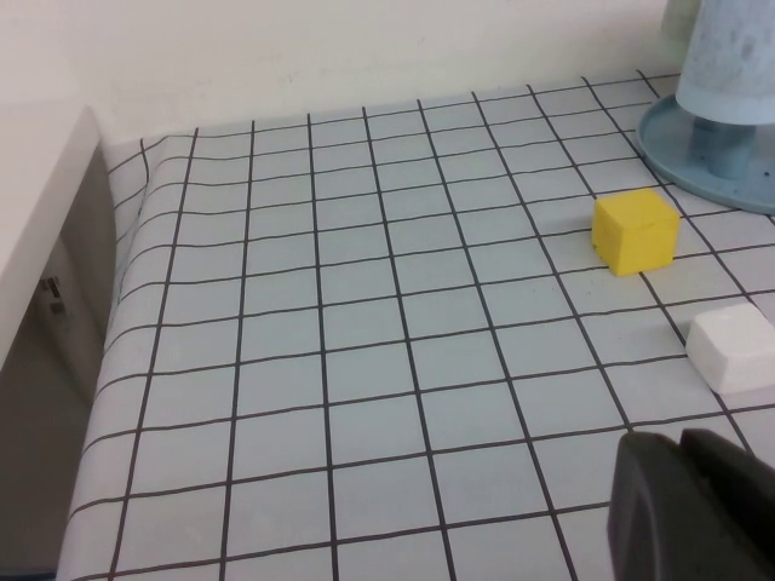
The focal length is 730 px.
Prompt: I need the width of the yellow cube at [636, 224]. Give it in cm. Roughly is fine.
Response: 6

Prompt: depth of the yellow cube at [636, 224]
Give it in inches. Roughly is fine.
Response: 19

